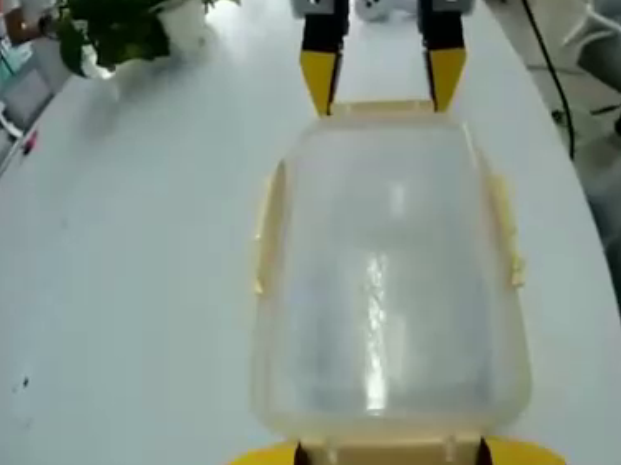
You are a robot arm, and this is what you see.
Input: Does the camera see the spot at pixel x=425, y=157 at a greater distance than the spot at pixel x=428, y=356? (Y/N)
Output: Y
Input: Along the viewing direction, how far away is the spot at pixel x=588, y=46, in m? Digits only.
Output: 0.756
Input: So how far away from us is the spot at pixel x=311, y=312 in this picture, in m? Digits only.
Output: 0.197
